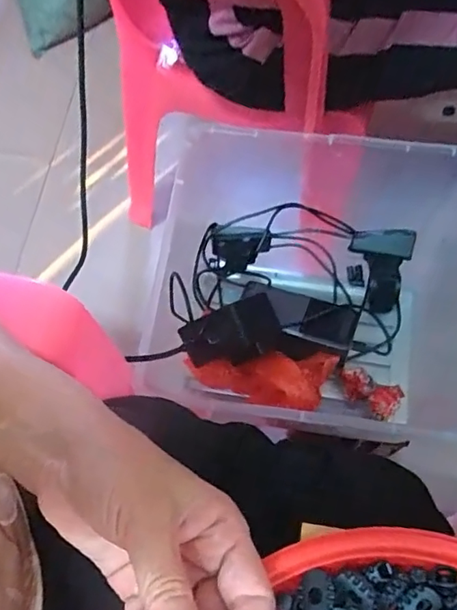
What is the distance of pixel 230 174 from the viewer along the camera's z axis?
617 millimetres

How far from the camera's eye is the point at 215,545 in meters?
0.226

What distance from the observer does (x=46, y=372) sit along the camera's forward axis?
275 mm

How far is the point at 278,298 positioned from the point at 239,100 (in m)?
0.225

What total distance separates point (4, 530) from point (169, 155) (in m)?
0.731

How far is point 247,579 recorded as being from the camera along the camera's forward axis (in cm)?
21.6

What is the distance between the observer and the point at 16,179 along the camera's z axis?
109.8cm

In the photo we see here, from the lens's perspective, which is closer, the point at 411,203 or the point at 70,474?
the point at 70,474

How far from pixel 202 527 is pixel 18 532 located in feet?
0.561

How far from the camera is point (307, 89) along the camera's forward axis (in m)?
0.582

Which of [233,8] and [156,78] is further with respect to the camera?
[156,78]

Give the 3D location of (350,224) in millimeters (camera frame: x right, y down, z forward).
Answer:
(146, -92, 660)

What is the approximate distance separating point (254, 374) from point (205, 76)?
1.083ft

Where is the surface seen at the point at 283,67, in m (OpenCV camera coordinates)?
(0.055, -0.228, 0.565)

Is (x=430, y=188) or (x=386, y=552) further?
(x=430, y=188)

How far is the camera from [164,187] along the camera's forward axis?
98.3 centimetres

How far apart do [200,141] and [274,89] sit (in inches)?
3.63

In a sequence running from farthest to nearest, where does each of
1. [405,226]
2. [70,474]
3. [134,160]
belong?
[134,160] > [405,226] > [70,474]

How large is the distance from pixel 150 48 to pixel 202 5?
169 millimetres

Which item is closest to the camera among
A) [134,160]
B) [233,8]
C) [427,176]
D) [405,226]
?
[233,8]

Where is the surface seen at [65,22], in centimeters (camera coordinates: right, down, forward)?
(-30.2, -51.6, 108.9)

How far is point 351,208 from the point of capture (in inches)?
25.22

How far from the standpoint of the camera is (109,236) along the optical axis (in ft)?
3.209
